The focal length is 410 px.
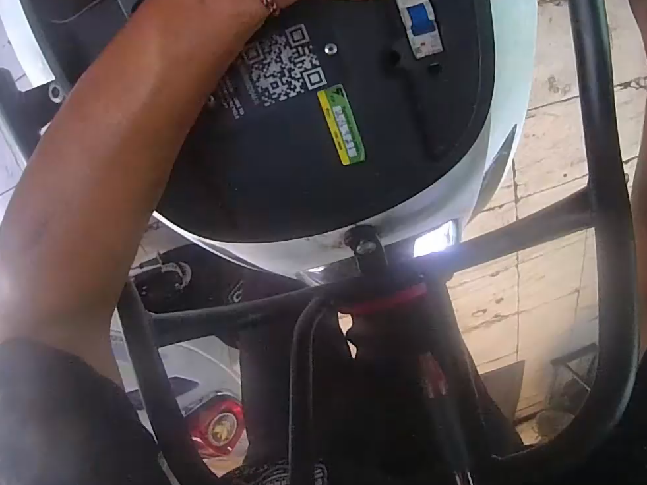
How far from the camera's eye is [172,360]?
0.695 meters

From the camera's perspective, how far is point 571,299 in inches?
62.32

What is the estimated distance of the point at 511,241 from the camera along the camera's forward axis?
10.93 inches

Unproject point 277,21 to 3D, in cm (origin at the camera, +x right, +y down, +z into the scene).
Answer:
(-2.6, -11.4, 18.8)

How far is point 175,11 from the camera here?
5.10 inches

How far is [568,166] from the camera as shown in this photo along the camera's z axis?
113.7cm

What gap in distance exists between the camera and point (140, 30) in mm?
135

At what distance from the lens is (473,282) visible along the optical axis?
1.420 m

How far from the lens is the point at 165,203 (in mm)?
259

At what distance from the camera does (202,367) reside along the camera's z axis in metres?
0.727
